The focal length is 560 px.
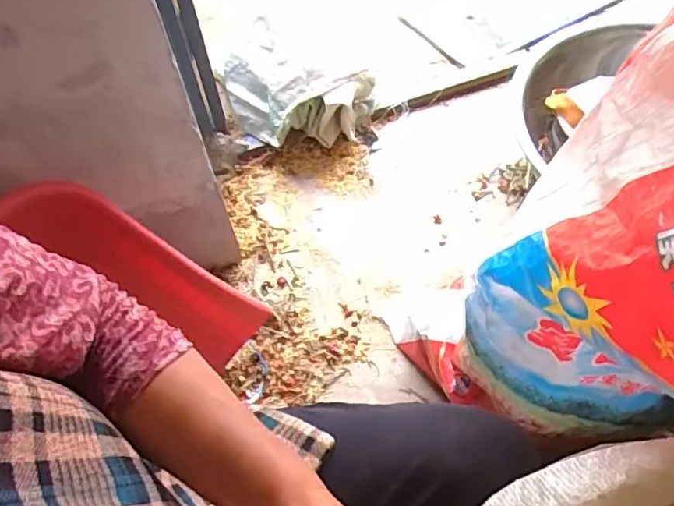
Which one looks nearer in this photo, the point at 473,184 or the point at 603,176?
the point at 603,176

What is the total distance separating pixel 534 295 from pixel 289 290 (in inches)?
25.54

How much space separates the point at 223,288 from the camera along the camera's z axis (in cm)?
91.6

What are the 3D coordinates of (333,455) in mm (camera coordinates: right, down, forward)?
(-3, 184, 503)

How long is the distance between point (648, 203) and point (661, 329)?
0.290 ft

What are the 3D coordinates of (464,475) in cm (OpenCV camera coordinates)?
(11.4, 19.9, 49.0)

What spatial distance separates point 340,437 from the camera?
517 millimetres

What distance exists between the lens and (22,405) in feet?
0.831

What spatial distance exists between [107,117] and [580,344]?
622mm

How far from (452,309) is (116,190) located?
575 mm

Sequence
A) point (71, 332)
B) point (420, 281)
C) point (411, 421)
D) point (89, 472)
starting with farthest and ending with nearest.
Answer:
point (420, 281)
point (411, 421)
point (71, 332)
point (89, 472)

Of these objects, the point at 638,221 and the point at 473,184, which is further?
the point at 473,184

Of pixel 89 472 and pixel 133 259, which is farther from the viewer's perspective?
pixel 133 259

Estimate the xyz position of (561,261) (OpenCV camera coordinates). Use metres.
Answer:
(0.187, 0.007, 0.457)

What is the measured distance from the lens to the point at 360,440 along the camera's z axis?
51.5 centimetres

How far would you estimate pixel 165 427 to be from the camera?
344 mm

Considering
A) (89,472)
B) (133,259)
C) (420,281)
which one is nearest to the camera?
(89,472)

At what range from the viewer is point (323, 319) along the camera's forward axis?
3.463 ft

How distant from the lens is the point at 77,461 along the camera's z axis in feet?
0.912

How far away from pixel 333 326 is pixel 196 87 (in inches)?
21.12

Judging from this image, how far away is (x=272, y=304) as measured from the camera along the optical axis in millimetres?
1064

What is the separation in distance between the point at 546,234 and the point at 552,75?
0.813 metres

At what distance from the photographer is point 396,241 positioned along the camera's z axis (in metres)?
1.145
